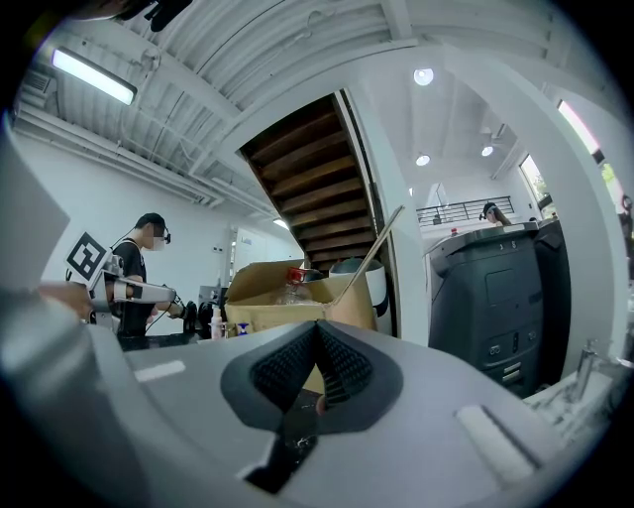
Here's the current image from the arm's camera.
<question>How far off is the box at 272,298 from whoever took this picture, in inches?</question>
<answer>35.2 inches</answer>
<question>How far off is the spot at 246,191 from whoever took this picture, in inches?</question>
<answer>88.2 inches</answer>
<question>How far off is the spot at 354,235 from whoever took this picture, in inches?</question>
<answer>87.4 inches</answer>
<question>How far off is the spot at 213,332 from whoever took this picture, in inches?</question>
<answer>19.3 inches</answer>
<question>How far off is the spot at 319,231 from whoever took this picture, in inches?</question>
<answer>89.4 inches</answer>
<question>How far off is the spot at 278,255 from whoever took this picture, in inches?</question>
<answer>145.7 inches</answer>
